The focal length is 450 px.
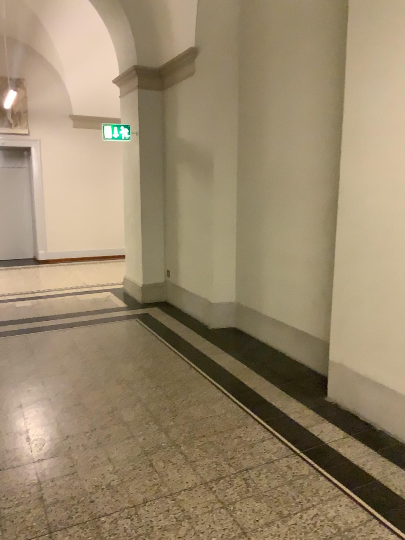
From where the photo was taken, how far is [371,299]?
294 cm

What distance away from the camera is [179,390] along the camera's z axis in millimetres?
3494

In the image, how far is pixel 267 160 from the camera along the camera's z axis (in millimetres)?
4273

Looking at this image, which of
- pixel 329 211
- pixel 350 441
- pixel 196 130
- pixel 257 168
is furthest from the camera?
pixel 196 130

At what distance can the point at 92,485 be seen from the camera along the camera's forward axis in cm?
238

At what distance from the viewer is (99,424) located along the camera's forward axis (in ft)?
9.75

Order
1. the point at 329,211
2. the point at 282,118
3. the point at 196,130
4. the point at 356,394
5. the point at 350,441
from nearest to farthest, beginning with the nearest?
the point at 350,441 < the point at 356,394 < the point at 329,211 < the point at 282,118 < the point at 196,130

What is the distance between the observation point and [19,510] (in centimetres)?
219

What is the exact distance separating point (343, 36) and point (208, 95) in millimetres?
1652

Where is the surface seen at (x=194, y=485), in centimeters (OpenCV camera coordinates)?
(-4, 118, 239)

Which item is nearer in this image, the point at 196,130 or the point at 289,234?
the point at 289,234

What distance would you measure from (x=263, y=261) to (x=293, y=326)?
74 centimetres

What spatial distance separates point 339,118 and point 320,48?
73 centimetres

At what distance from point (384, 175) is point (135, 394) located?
2329 millimetres

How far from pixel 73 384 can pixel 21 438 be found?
796mm

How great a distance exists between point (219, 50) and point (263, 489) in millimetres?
3999

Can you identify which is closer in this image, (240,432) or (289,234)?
(240,432)

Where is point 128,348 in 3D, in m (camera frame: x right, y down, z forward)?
(-0.71, 0.82, 4.39)

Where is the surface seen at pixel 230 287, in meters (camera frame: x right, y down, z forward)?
(0.31, 0.25, 4.97)

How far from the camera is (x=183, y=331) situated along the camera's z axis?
490 cm

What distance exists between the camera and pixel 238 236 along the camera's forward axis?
486 centimetres

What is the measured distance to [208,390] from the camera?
3.50 metres

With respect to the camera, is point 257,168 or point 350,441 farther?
point 257,168
